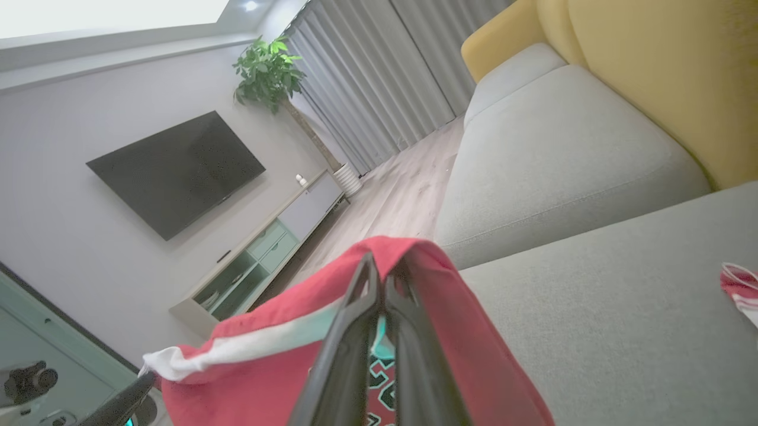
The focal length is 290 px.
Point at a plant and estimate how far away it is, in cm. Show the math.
Location: (264, 65)
Endpoints: (237, 100), (290, 55)
Size in the image = sqrt((290 - 237)^2 + (100 - 55)^2) = 70 px
Actual size ≈ 78.6 cm
Distance = focal length * actual size / size in the image = 290 * 78.6 / 70 = 325.6 cm
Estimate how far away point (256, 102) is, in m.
3.322
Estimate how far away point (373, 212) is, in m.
2.675
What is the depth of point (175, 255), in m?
2.236
